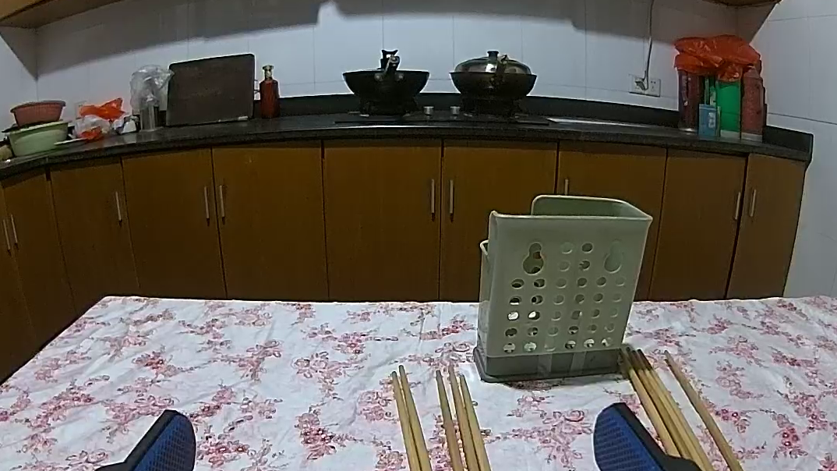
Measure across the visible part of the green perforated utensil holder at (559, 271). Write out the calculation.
Real size ≈ 16.1 cm
Edges: (559, 378), (567, 195)
Size in the image = √((567 - 559)² + (378 - 195)²) = 183 px
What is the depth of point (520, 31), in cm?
186.9
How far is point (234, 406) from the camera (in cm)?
35.9
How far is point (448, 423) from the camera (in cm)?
34.0
